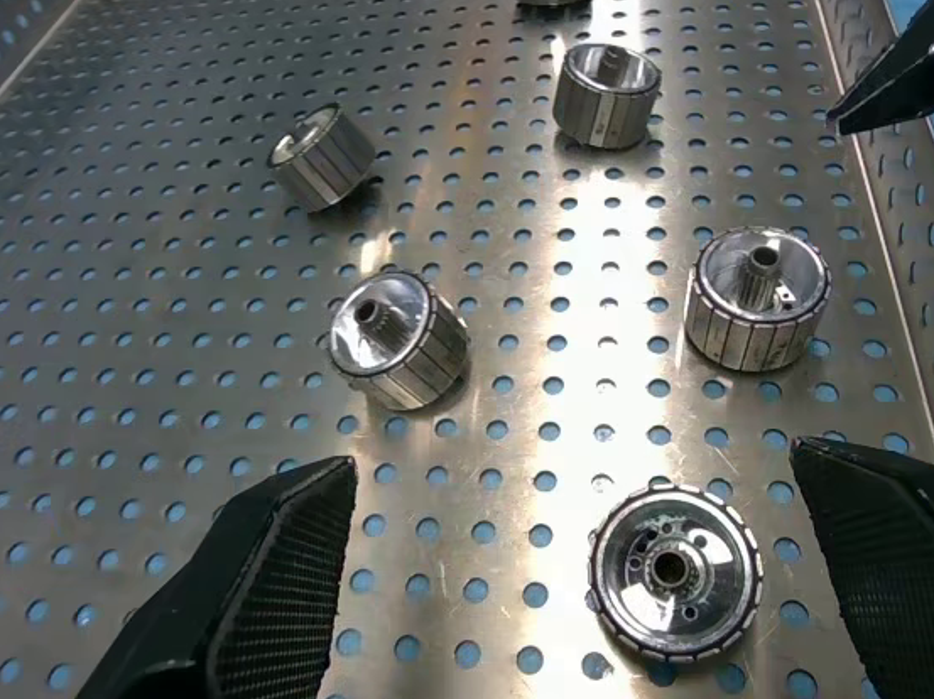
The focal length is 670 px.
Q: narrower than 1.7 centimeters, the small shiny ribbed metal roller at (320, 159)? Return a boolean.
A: False
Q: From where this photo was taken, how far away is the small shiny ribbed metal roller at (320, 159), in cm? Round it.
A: Approximately 23 centimeters.
